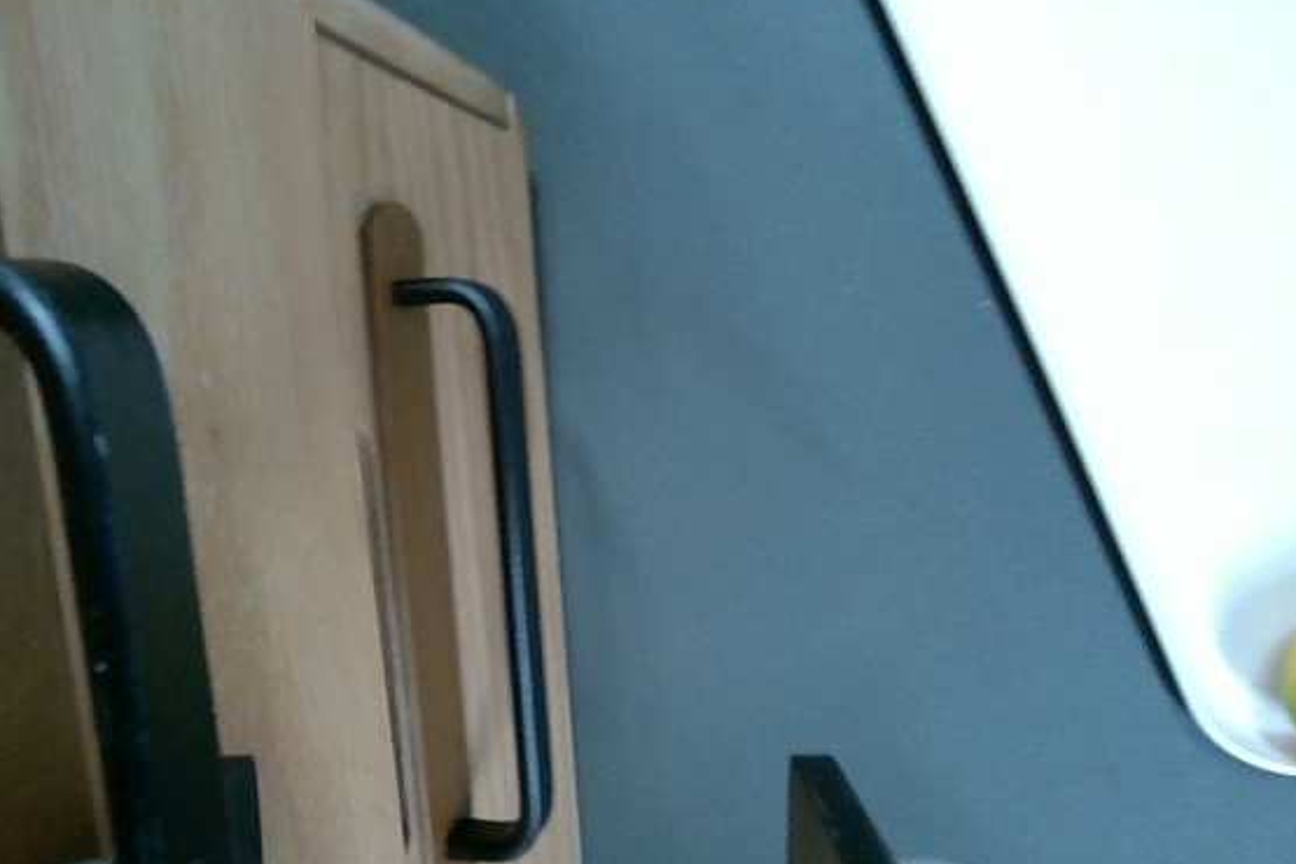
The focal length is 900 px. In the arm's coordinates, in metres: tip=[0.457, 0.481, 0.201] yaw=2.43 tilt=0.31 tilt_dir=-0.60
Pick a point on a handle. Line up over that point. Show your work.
Handle: at (491, 841)
Spot straight below the gripper: (717, 507)
Offset right in the picture ≈ -0.045 m
Offset up in the picture ≈ -0.075 m
Picture right, in the arm's axes = (cos(yaw), sin(yaw)) = (cos(2.43), sin(2.43)) = (-0.757, 0.653)
Picture up, in the arm's axes = (-sin(yaw), cos(yaw)) = (-0.653, -0.757)
Move = offset right × picture right + offset up × picture up = -0.045 × (-0.757, 0.653) + (-0.075) × (-0.653, -0.757) = (0.083, 0.027) m
Goal = tip + move = (0.457, 0.481) + (0.083, 0.027) = (0.540, 0.508) m
Distance to move = √(0.083² + 0.027²) = 0.087 m
Already lined up (within 0.02 m)? 0.087 ≥ 0.02, so no
